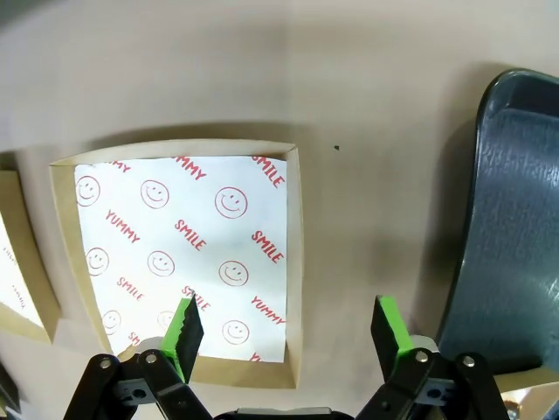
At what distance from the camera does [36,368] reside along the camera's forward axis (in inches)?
10.28

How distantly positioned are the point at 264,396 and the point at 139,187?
18.2 cm

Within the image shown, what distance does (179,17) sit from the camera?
0.135 meters

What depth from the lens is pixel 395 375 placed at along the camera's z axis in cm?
8.2

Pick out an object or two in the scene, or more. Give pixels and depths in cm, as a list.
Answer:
- empty box (175, 246): 17.8 cm

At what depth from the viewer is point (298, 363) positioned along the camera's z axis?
0.571 feet

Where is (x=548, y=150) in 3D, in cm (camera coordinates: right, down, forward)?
(15.8, -3.9, 13.6)

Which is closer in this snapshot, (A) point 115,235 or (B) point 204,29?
(B) point 204,29

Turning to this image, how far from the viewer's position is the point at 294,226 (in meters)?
0.163

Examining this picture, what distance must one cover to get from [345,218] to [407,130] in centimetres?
5.6

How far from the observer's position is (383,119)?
0.146 m

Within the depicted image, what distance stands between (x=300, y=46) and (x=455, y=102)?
8.4cm

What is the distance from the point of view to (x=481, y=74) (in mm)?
132

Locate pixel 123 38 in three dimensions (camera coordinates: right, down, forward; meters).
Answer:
(-0.086, -0.098, 0.140)

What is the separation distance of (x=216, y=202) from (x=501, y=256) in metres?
0.173

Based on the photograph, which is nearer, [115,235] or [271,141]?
[271,141]

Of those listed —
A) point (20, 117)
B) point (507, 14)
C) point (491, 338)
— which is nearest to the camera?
point (507, 14)

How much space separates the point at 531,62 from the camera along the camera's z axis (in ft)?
0.408
